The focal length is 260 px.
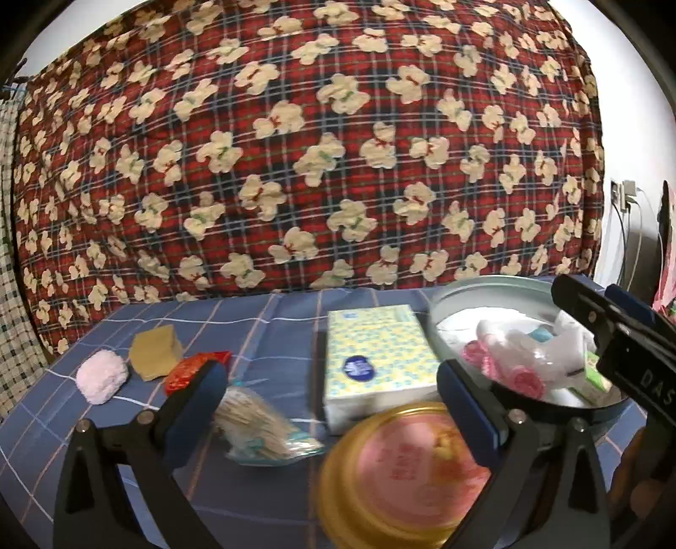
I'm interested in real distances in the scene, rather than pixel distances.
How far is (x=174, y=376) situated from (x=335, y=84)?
1.407 ft

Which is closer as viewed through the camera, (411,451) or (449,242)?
(411,451)

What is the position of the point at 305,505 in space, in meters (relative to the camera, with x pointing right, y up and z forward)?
(-0.017, -0.143, 0.125)

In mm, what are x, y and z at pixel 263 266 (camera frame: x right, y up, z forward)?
(-113, 38, 424)

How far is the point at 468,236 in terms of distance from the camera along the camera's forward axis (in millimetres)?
435

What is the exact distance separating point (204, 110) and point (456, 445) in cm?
49.5

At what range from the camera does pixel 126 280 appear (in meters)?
0.44

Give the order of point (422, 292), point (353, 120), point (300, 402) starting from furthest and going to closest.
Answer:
point (422, 292)
point (353, 120)
point (300, 402)

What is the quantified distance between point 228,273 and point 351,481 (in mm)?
393

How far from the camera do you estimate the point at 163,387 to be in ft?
0.75

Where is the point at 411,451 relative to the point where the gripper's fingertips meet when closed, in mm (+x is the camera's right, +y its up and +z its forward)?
(44, -54, -15)

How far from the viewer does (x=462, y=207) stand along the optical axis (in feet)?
1.35

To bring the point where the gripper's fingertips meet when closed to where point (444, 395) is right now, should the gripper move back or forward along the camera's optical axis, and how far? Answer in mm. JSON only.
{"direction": "back", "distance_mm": 32}

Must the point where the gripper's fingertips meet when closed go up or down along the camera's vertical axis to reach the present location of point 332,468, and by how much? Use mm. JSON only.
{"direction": "down", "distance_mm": 61}

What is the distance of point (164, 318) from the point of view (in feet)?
1.24

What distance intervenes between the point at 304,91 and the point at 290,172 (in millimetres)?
136

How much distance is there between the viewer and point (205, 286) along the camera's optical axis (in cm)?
43.9

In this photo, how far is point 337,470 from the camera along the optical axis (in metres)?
0.11

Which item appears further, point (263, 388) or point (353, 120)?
point (353, 120)

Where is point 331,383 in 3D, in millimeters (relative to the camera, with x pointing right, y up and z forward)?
(0, -68, 177)

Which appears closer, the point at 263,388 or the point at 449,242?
the point at 263,388

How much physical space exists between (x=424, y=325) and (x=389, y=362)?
0.07 metres

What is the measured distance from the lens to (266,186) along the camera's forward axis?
36.3cm

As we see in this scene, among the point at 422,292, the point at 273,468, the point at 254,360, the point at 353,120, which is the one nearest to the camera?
the point at 273,468

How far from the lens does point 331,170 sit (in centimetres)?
36.1

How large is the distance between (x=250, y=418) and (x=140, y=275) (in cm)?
44.2

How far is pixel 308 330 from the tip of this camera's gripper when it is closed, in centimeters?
20.9
